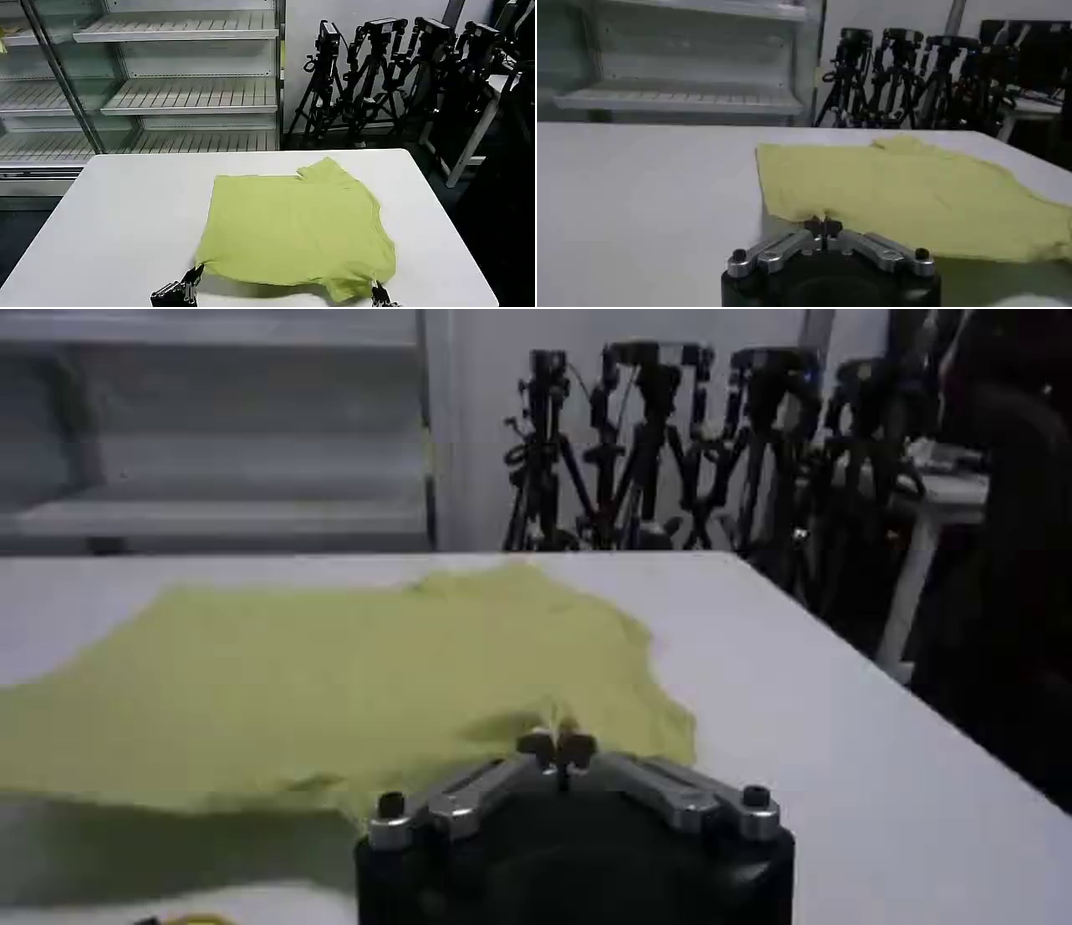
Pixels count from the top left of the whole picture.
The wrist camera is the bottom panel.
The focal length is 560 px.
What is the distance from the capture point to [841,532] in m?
1.340

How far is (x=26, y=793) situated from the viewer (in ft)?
1.027

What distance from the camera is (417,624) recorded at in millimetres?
554

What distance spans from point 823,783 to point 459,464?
4.968 ft

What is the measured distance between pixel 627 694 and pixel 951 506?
123.3cm

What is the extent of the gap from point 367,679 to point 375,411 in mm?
1192

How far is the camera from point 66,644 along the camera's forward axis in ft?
1.678

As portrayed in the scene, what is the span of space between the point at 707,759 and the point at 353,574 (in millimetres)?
495

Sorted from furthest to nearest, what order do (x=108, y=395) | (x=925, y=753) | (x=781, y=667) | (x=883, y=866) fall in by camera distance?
(x=108, y=395) > (x=781, y=667) > (x=925, y=753) > (x=883, y=866)

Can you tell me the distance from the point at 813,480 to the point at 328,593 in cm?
126.6

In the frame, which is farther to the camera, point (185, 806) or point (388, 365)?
point (388, 365)

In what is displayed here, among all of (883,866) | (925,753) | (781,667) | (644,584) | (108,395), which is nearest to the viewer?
(883,866)

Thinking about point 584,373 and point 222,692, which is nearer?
point 222,692

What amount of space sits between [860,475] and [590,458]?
663mm

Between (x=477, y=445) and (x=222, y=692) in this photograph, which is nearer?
(x=222, y=692)

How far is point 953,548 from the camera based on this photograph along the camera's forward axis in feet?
4.522

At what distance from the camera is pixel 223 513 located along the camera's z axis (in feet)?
3.858

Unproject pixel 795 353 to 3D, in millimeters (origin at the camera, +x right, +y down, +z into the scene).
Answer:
(549, -593, 1189)

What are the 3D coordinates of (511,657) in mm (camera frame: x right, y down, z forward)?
(-28, 27, 498)

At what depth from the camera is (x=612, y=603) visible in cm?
60.8

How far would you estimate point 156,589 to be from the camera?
63.4cm

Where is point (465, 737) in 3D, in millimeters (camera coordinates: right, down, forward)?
(-54, 76, 383)

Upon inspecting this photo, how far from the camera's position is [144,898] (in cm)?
27.0
